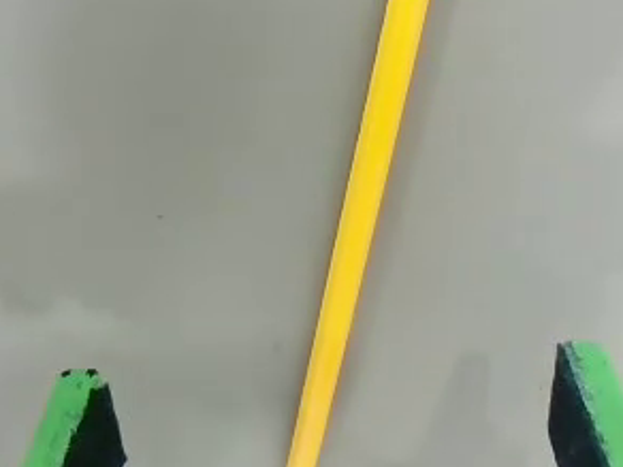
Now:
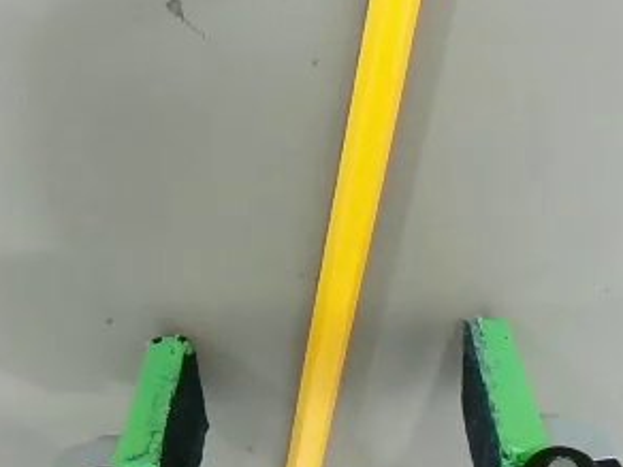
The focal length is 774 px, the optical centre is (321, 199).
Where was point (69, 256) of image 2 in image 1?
[128, 152]
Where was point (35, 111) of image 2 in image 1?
[111, 16]
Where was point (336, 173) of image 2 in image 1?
[368, 77]
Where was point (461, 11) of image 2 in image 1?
out of view
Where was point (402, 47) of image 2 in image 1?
out of view
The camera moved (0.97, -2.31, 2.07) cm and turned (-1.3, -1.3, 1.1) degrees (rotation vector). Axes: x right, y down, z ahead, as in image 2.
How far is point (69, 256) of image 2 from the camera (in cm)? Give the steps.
In image 1: (128, 152)
Lens distortion: too large to triangulate
Depth by eye ≈ 13.7 cm
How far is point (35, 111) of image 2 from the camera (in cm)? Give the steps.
In image 1: (111, 16)
Lens distortion: too large to triangulate
Depth by eye ≈ 12.3 cm
